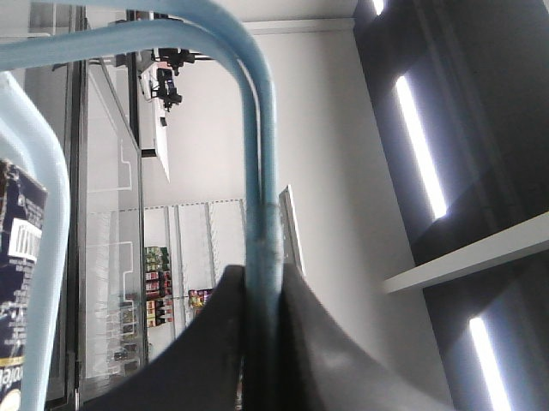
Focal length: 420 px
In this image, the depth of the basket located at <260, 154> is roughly 4.3 in.
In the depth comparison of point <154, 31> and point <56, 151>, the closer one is point <154, 31>.
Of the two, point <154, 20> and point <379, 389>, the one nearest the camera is point <379, 389>.
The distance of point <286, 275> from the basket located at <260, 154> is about 1.2 in.
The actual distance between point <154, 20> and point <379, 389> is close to 4.4 in.
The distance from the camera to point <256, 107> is 4.2 in.
